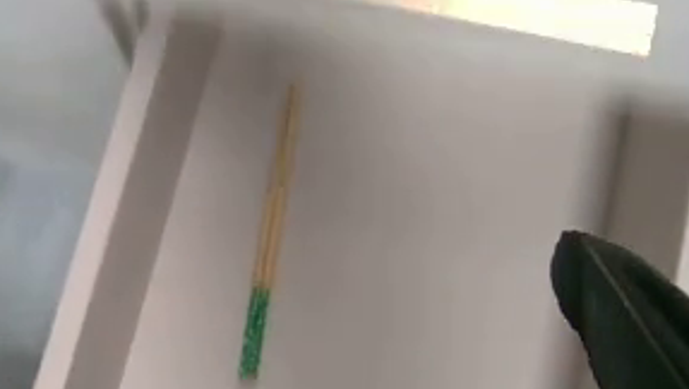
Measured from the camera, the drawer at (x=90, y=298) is 0.47 m away.
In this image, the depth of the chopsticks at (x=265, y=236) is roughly 0.60 m.
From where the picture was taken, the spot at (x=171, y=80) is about 0.54 m away.
